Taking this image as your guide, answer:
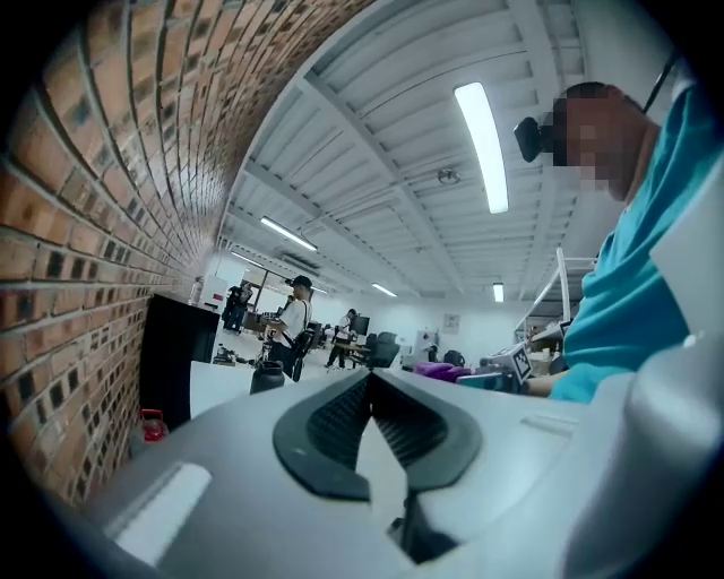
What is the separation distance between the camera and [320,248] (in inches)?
163.71

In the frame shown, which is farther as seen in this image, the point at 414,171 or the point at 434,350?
the point at 434,350

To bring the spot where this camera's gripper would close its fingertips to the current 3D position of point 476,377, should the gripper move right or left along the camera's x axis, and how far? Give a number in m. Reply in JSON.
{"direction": "right", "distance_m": 0.182}

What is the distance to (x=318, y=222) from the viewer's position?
280.2cm

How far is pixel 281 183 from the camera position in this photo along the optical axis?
2.169 meters

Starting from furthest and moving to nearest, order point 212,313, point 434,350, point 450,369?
point 434,350 → point 212,313 → point 450,369

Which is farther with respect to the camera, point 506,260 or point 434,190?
point 506,260

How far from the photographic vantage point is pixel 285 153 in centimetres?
169.6

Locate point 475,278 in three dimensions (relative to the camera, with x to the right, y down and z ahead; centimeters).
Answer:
(274.3, -19.7, 382.8)

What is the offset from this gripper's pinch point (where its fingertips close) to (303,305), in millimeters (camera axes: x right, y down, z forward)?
(-602, 133, 1491)

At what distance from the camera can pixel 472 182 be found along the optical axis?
1.597m

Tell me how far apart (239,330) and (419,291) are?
5425 mm

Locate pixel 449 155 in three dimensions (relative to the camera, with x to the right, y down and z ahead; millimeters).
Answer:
(858, -1335, 1385)

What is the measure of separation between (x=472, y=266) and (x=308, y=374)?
419.6 centimetres

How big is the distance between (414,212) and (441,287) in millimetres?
3028

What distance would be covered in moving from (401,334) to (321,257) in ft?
10.127

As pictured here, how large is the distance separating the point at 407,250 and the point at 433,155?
6.810ft

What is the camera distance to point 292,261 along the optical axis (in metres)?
4.956

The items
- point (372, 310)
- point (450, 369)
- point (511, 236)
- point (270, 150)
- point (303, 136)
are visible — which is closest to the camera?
point (450, 369)

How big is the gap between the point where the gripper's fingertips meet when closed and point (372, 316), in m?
5.020

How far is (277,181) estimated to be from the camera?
2127 millimetres

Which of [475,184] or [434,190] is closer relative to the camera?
[475,184]

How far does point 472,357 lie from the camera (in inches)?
146.90

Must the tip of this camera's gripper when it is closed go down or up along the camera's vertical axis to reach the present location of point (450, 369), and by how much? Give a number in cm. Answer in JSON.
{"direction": "down", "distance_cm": 9.1}

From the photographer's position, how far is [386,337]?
7.768ft

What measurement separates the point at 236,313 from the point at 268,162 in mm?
4225

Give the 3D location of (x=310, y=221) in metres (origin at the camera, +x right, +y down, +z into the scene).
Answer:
(-1.059, -1.278, 3.129)
